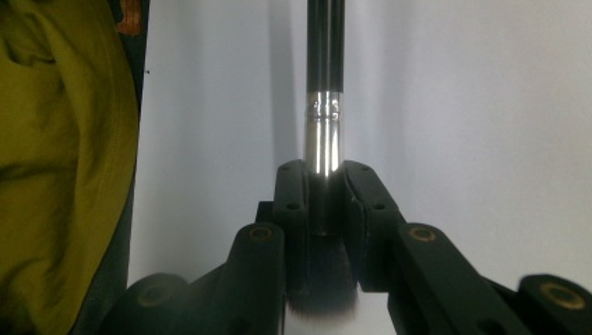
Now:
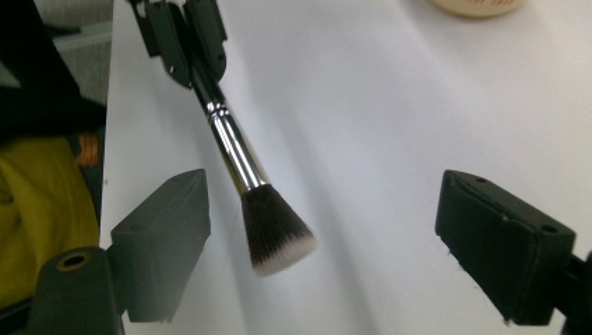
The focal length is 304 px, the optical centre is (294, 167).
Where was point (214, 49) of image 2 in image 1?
moved
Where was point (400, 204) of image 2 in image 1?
[470, 169]
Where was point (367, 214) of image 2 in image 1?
[430, 172]
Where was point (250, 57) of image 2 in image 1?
out of view
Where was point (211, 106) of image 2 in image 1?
moved
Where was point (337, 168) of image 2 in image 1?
[409, 109]
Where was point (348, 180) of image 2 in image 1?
[418, 128]
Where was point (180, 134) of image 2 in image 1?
[234, 27]
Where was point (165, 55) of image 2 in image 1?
moved
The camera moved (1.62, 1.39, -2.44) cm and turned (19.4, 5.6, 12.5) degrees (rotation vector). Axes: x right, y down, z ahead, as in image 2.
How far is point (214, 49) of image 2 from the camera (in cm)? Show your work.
In image 1: it moved, so can't triangulate
Estimated depth ~ 14.4 cm
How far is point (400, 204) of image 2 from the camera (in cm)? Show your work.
In image 1: (470, 169)
Lens distortion: small
With the camera's turn undone = (470, 169) rotated by (-19.4, -5.6, -12.5) degrees = (446, 237)
Shift in x = 446 - 400 = 46 px
Pixels from centre = 446 - 294 = 152 px
Depth = (focal length * move right - pixels from centre * move ahead) / shift = (304 * 1.62 - 152 * (-2.44)) / 46 = (492.48 - (-370.88)) / 46 = 863.36 / 46 = 18.8 cm
